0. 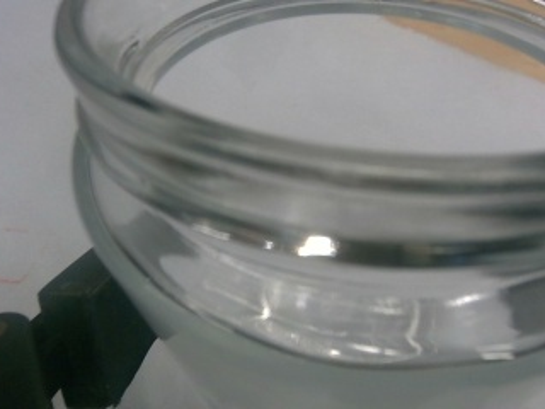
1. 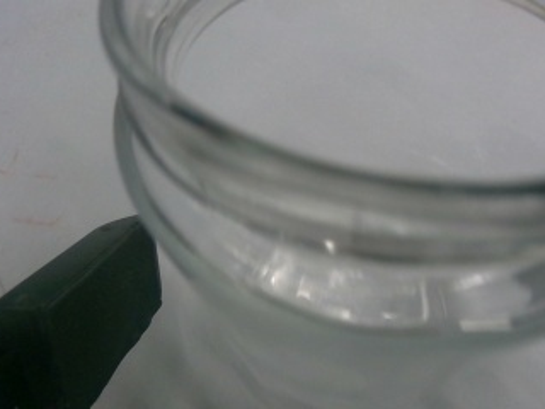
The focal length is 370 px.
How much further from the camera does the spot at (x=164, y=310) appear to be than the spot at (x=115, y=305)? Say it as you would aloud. six centimetres
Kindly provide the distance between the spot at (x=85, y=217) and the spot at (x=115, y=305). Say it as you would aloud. ten centimetres
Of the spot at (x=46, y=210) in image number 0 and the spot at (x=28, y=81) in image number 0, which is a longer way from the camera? the spot at (x=28, y=81) in image number 0
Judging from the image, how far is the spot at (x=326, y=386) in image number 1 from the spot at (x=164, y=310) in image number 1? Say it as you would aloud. six centimetres
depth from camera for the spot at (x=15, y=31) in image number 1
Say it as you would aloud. twenty-four centimetres
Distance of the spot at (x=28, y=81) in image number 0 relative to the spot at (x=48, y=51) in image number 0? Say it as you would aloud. three centimetres
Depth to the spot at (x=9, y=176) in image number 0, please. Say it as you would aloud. nineteen centimetres
